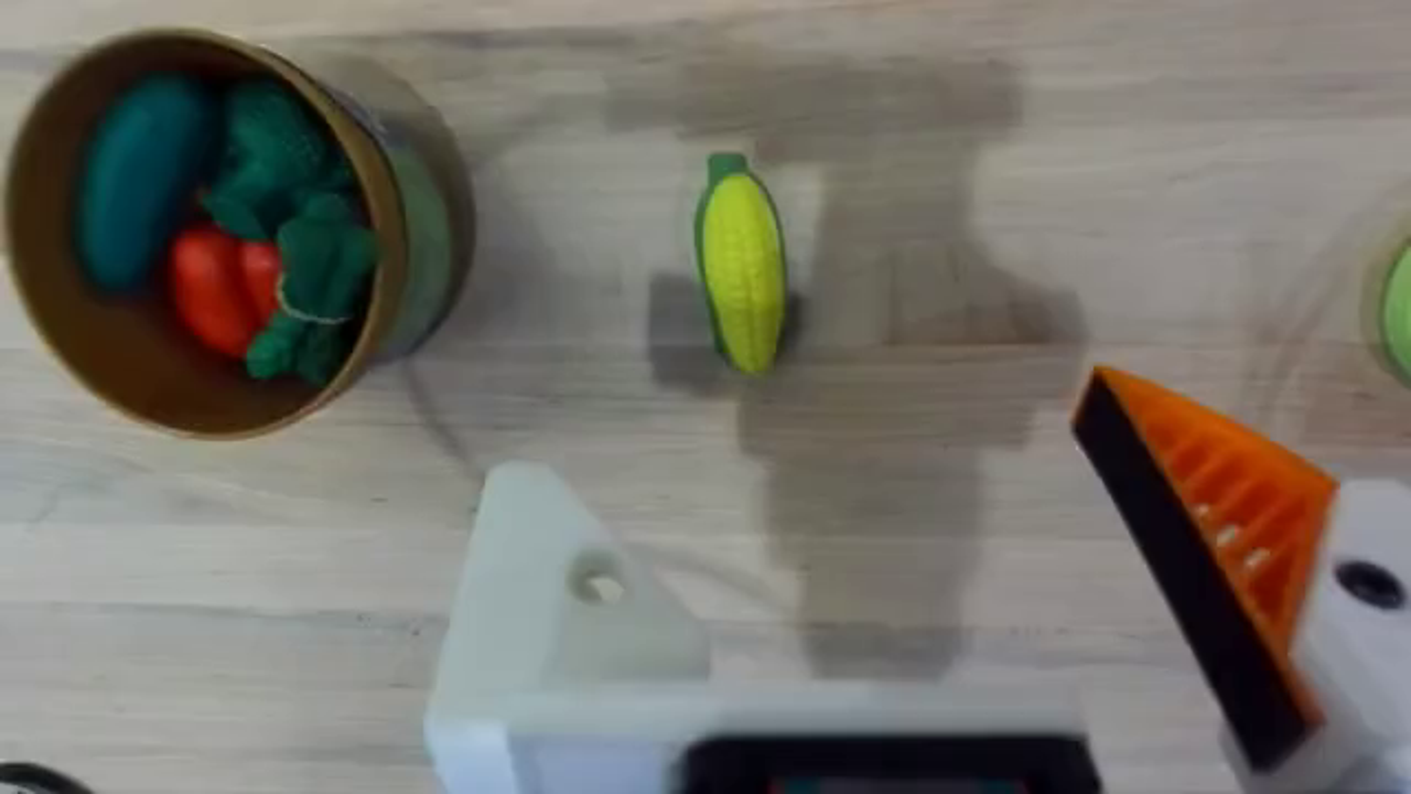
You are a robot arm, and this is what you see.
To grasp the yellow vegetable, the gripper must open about 1.5 inches.
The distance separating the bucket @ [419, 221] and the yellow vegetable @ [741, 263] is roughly 5.1 inches.
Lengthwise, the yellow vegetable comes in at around 3.7 inches.
